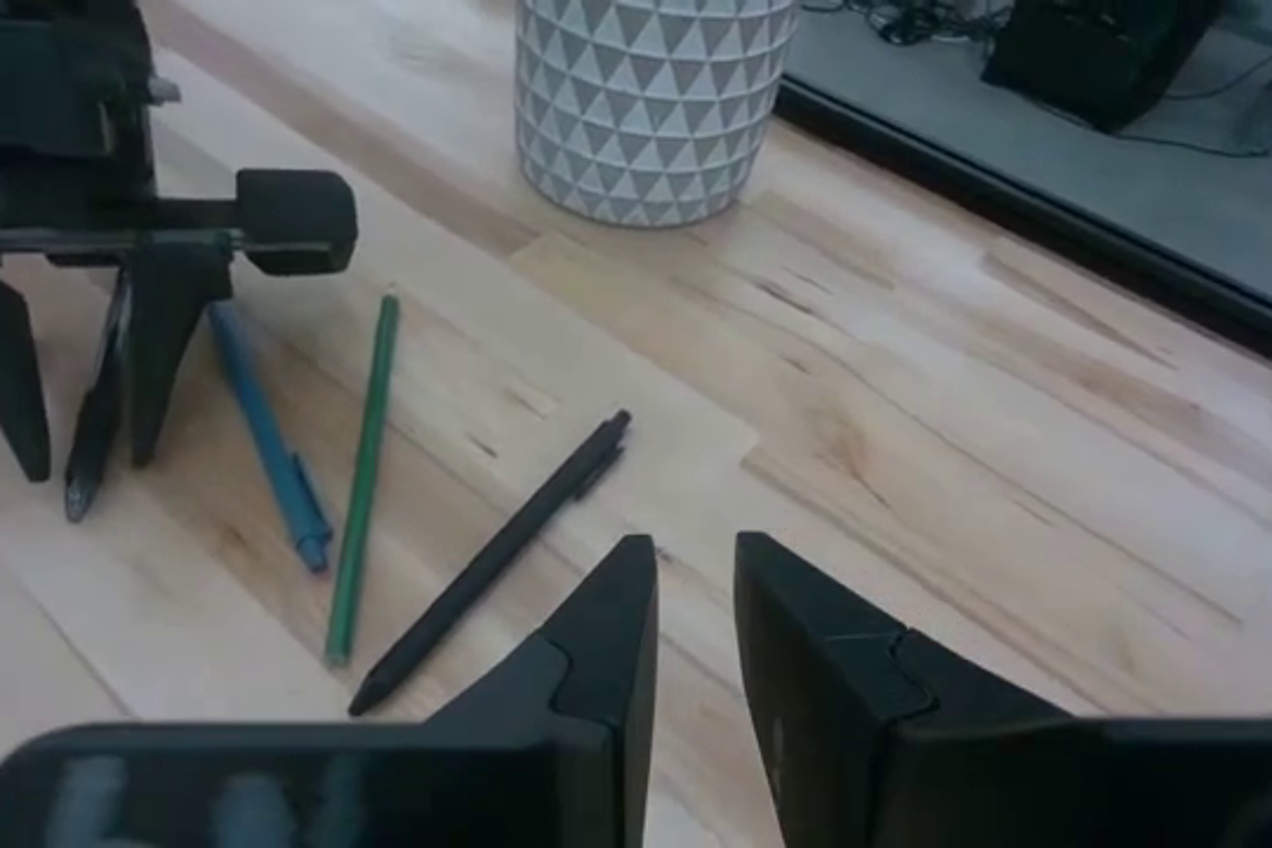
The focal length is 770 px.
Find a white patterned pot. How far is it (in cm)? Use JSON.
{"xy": [648, 74], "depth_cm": 32.6}
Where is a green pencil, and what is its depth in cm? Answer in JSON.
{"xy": [375, 403], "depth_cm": 29.8}
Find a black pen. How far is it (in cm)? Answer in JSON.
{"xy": [597, 458], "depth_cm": 29.0}
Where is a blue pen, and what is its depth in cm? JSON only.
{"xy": [302, 514], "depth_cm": 26.3}
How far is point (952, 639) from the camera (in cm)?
26.7
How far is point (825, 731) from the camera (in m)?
0.071
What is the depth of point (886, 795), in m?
0.059
